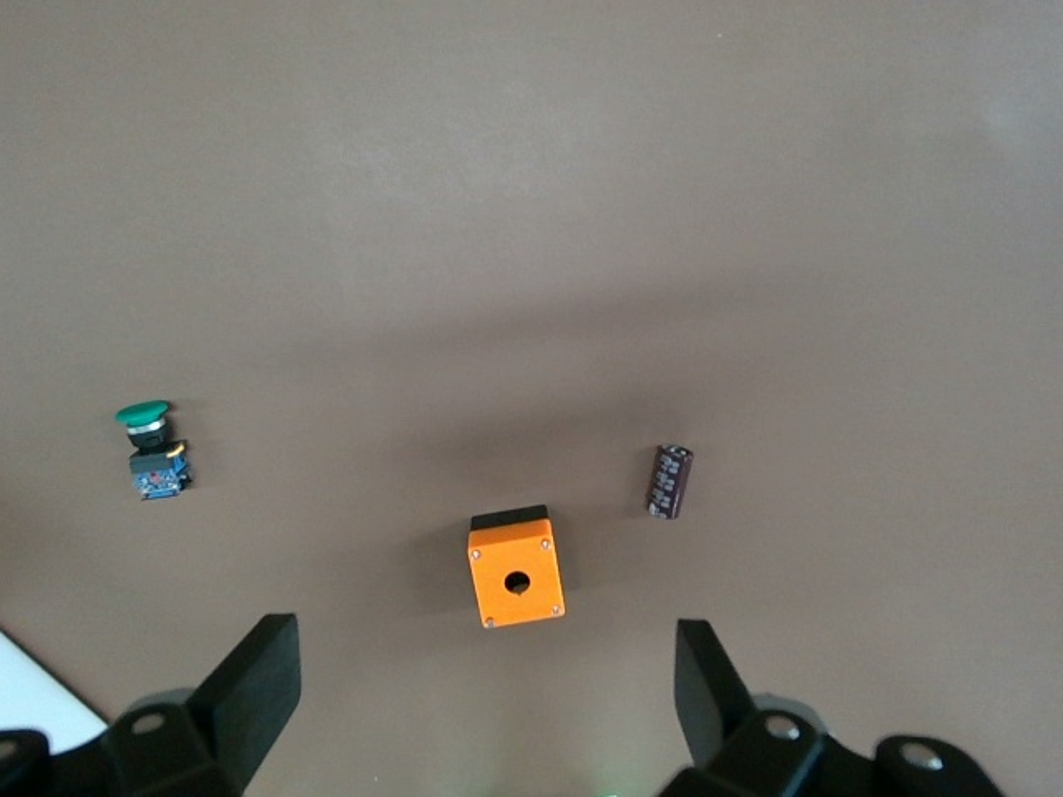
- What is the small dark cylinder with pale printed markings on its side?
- It looks like an electrolytic capacitor.
- What gripper opening do I need for the orange box at x=517, y=570 in centimeters?
- 7.4 cm
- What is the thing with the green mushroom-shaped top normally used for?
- Pressing to switch equipment
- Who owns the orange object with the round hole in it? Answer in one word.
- Unknown
